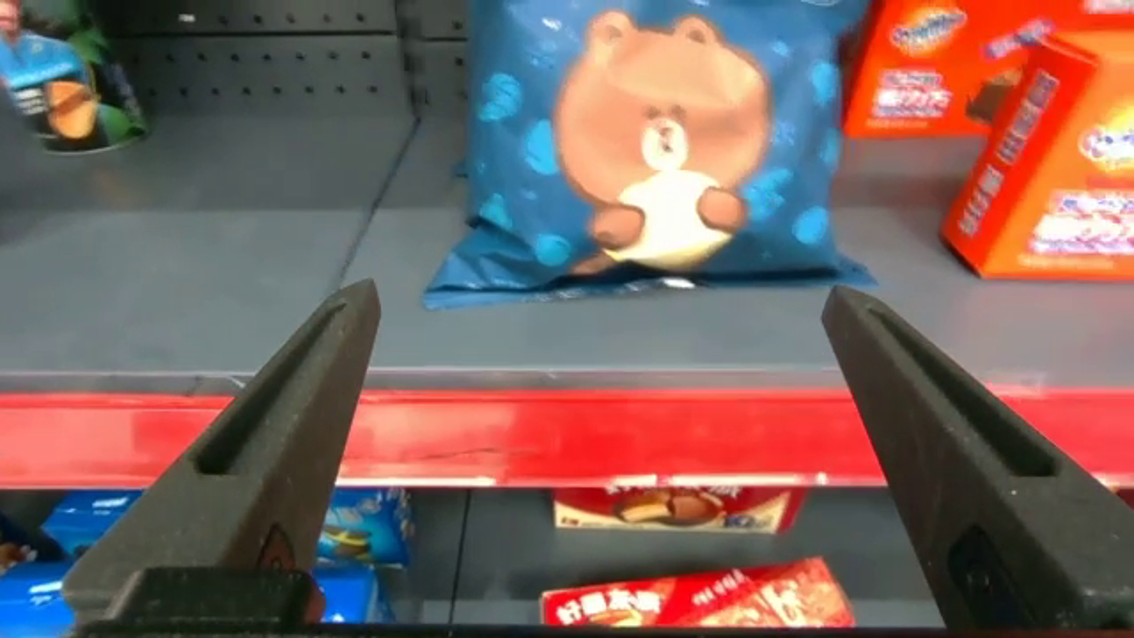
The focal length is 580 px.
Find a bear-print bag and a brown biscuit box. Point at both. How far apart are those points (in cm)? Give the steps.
Bear-print bag: at (656, 139), depth ~ 24.0 cm
Brown biscuit box: at (757, 511), depth ~ 62.8 cm
Difference across the image ~ 33.3 cm
Depth difference = 62.8 - 24.0 = 38.8 cm
Straight-line distance = sqrt(difference across the image**2 + depth difference**2) = sqrt(33.3**2 + 38.8**2) = 51.1 cm
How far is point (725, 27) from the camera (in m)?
0.23
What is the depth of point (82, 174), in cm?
38.0
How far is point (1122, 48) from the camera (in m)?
0.23
